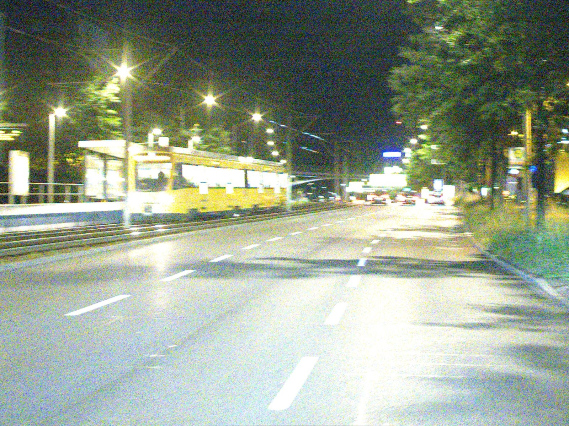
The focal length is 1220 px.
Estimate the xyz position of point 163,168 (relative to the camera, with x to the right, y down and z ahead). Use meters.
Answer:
(-5.98, -2.19, 59.96)

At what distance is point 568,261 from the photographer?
2383cm

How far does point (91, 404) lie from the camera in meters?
8.98

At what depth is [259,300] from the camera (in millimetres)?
17794

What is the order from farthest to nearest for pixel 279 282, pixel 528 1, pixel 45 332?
pixel 528 1
pixel 279 282
pixel 45 332

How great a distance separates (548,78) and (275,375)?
21948 mm

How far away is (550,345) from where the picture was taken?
13078mm

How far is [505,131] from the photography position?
214 ft

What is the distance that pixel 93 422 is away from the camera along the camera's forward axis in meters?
8.28

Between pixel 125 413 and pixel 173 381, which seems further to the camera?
pixel 173 381

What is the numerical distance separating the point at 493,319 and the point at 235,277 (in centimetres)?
751

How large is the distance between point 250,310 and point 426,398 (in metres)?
7.08

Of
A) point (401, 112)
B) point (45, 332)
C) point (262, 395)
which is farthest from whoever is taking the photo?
point (401, 112)

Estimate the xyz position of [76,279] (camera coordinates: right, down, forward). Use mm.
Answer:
(-3458, 1108, 20321)

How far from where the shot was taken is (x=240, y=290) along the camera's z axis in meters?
19.5

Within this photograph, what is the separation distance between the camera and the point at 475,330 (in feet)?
47.2

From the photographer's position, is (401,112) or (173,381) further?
(401,112)

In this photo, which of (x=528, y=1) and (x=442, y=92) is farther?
(x=442, y=92)

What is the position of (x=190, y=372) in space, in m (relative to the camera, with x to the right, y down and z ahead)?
(-0.81, 1.37, 10.57)

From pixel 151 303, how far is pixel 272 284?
4386 millimetres

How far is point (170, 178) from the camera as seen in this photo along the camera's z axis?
6001 centimetres

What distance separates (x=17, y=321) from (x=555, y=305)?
322 inches

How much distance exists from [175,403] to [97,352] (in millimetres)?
2916
